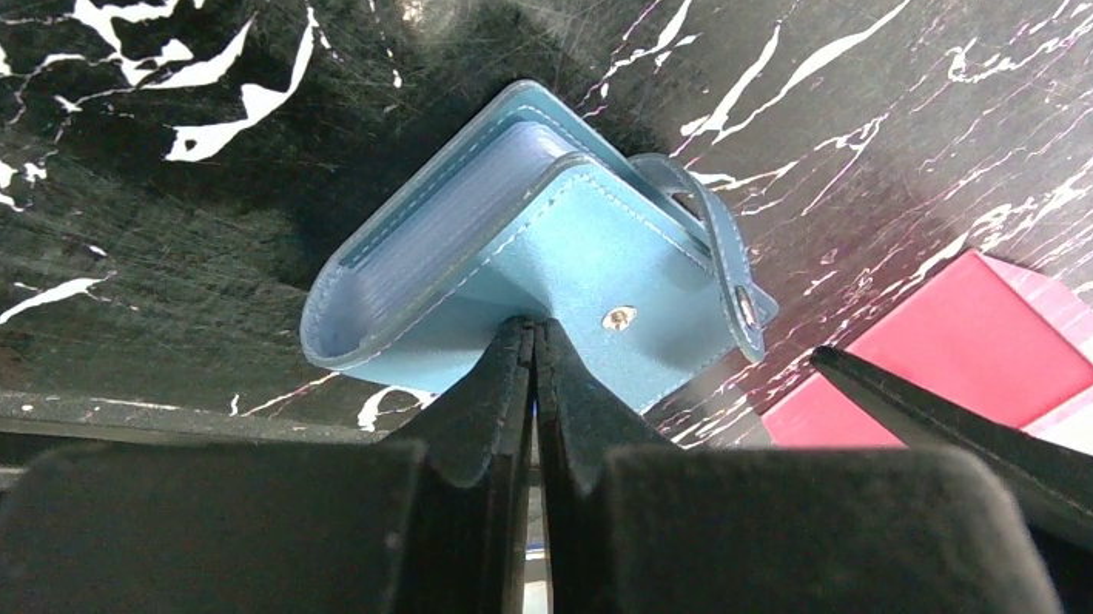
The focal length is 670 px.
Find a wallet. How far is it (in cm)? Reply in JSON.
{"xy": [537, 227], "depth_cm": 12.2}
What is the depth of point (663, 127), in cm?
15.9
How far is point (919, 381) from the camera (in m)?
0.329
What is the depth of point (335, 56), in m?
0.111
